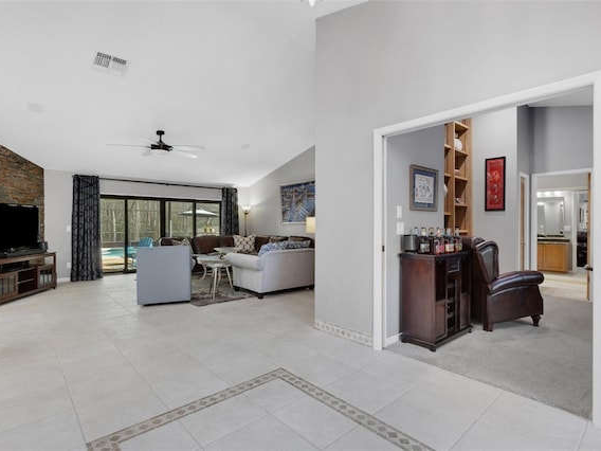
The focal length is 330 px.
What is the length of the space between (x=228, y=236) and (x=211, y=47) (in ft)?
17.6

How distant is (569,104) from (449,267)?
494cm

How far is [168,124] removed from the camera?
562cm

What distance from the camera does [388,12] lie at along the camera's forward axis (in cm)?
302

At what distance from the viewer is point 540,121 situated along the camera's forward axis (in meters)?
6.26

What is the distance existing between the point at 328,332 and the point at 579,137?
584 centimetres

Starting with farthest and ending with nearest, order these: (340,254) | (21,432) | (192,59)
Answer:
(192,59) → (340,254) → (21,432)

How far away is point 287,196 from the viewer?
336 inches

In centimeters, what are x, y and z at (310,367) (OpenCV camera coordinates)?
(8, 115, 270)

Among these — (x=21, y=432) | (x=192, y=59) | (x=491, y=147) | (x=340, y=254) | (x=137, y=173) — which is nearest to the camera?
(x=21, y=432)

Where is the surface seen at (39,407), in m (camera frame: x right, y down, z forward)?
(-1.69, 1.18, 2.16)

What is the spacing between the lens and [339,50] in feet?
11.3

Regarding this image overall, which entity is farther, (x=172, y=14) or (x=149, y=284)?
(x=149, y=284)

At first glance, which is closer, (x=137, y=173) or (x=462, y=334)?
(x=462, y=334)

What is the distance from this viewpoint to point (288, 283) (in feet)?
18.2

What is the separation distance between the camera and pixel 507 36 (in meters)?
2.29

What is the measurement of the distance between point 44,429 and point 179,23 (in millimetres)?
3783

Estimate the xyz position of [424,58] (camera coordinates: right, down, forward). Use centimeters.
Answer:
(103, -138, 276)

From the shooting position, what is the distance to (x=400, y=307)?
10.9ft

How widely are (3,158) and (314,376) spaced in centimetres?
660

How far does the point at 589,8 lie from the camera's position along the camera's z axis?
1955 mm

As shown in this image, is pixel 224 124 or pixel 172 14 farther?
pixel 224 124

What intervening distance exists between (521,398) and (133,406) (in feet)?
8.36
